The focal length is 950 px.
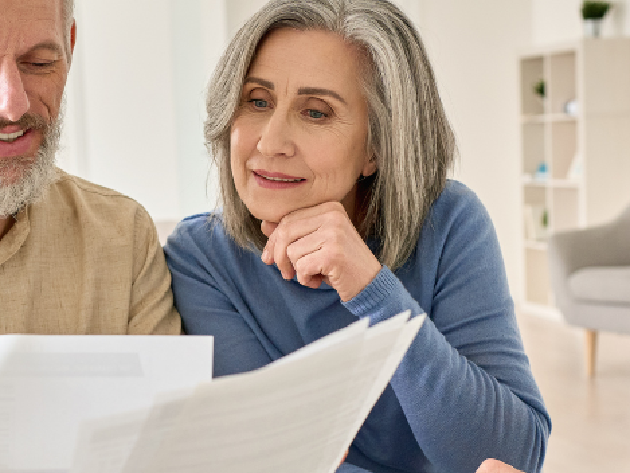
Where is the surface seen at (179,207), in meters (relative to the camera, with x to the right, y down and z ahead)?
(-0.91, -0.19, 6.31)

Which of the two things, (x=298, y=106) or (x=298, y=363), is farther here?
(x=298, y=106)

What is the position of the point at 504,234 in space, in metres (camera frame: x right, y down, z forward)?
(1.31, -0.01, 6.77)

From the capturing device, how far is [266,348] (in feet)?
4.56

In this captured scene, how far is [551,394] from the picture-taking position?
13.4 feet

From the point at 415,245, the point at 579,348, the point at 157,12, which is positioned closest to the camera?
the point at 415,245

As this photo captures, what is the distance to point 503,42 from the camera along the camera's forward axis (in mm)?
6555

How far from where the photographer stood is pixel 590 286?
4365 millimetres

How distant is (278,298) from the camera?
4.60 feet

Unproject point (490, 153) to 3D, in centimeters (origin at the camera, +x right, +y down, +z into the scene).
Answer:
(120, -57, 662)

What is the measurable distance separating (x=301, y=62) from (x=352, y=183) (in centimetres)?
19

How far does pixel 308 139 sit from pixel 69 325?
1.40 ft

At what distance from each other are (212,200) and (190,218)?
6 cm

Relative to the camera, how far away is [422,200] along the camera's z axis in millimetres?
1384

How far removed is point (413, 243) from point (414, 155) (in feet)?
0.43

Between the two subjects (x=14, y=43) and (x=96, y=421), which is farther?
(x=14, y=43)

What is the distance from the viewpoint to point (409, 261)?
55.5 inches

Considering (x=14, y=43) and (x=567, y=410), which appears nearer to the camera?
(x=14, y=43)

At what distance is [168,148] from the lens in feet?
20.4

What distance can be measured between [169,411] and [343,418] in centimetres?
21

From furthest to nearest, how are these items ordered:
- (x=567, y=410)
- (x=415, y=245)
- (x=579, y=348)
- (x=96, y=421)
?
(x=579, y=348)
(x=567, y=410)
(x=415, y=245)
(x=96, y=421)

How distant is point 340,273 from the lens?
3.86ft

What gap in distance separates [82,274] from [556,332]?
14.9 feet
